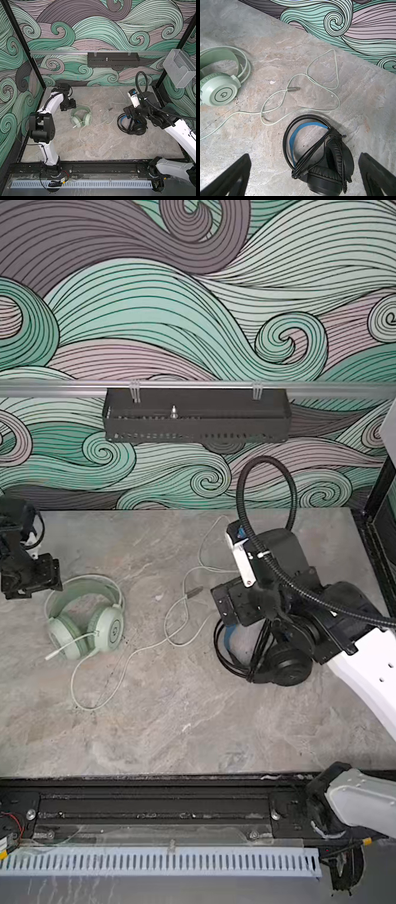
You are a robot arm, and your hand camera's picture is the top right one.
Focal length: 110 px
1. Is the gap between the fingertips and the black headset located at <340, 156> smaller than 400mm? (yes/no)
yes
